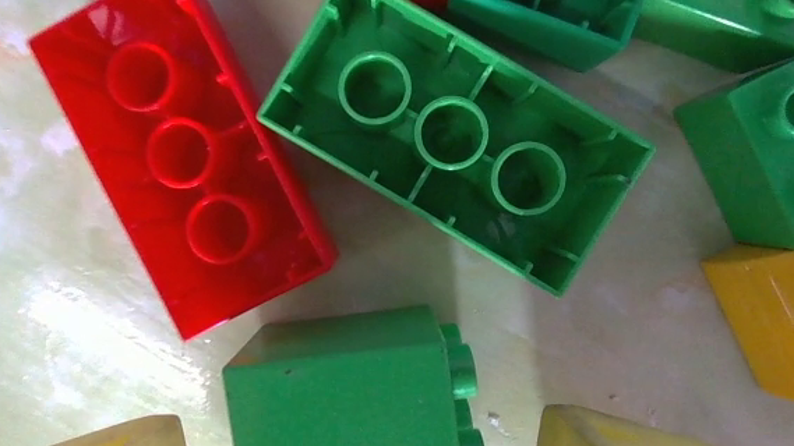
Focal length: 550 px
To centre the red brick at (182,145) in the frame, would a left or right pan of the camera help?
Left

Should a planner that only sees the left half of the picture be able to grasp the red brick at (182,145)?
Yes

